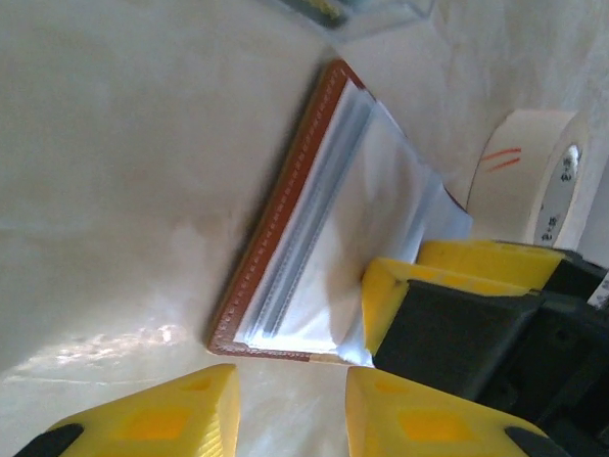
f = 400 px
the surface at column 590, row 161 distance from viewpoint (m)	0.491
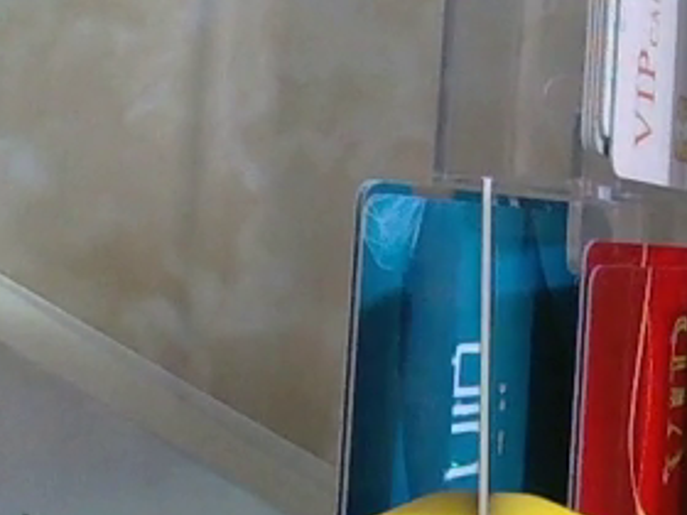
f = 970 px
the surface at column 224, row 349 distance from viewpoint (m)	0.265
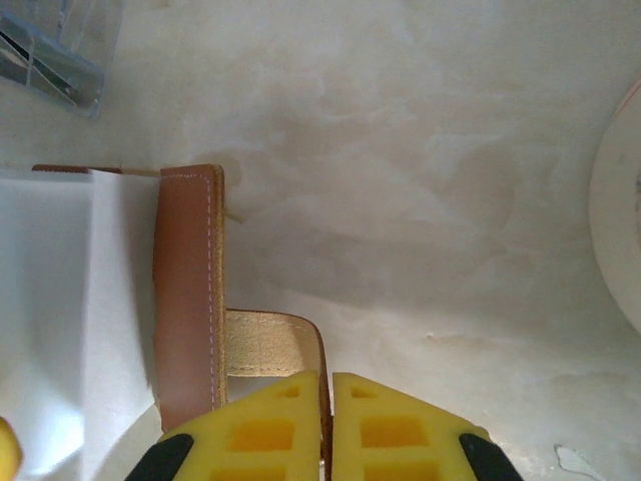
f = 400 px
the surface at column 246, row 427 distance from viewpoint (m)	0.070
